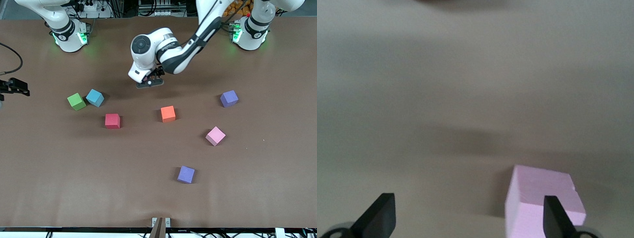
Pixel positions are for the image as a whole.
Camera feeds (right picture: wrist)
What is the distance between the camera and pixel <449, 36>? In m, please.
0.228 metres

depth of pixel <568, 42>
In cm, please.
21.8 centimetres

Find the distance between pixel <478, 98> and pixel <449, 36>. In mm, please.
63 millimetres

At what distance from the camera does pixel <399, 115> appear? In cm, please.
26.4 centimetres

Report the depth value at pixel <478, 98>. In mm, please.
248 millimetres

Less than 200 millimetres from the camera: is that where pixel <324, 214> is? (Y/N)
N

